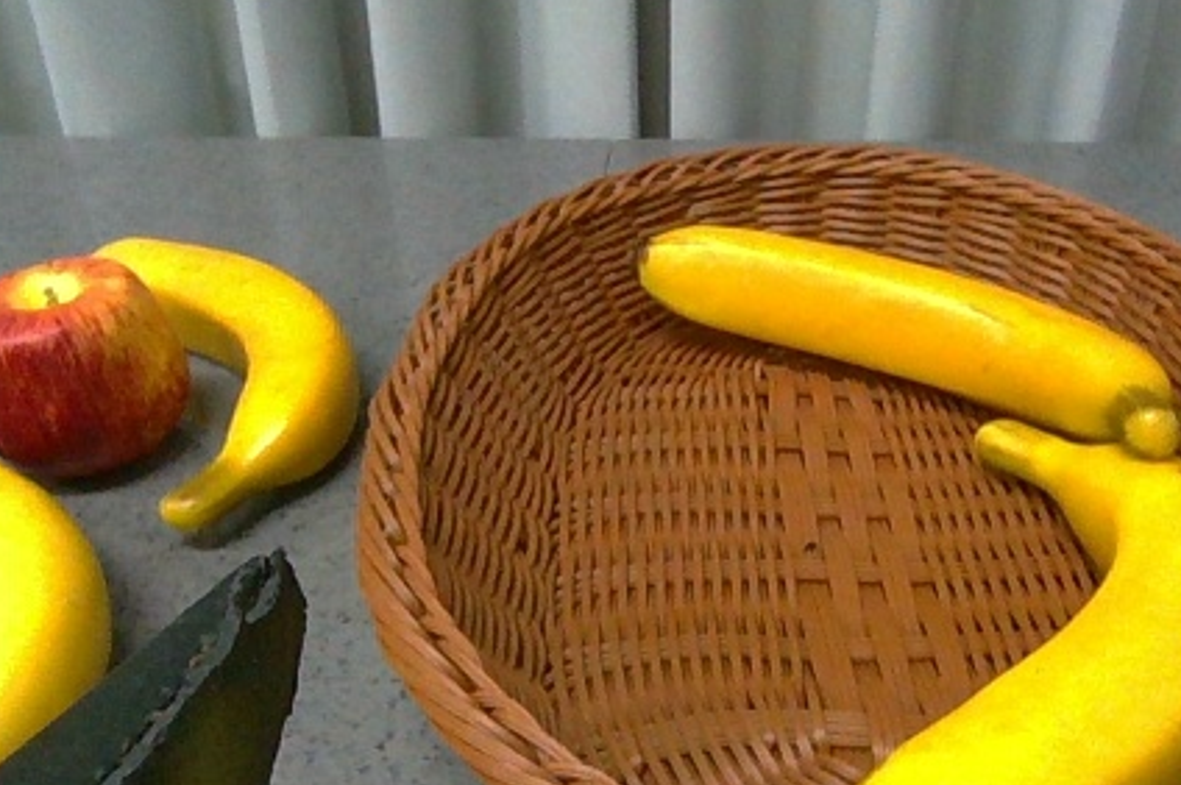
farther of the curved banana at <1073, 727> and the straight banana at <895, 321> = straight banana
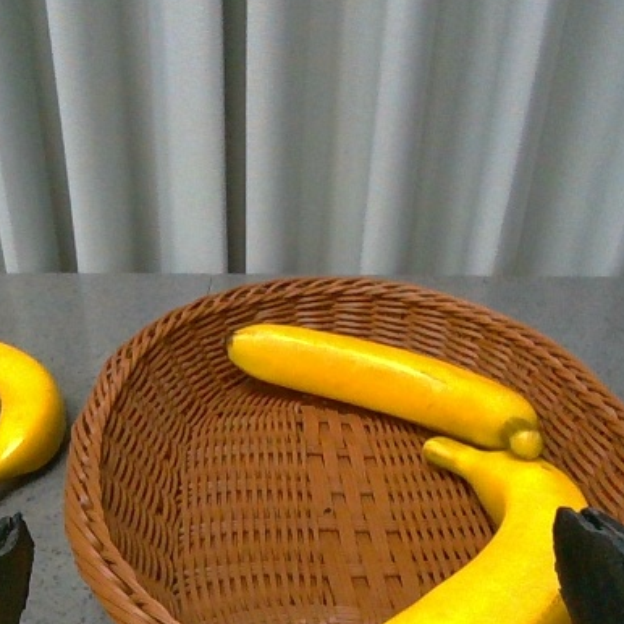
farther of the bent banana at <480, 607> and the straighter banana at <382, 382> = straighter banana
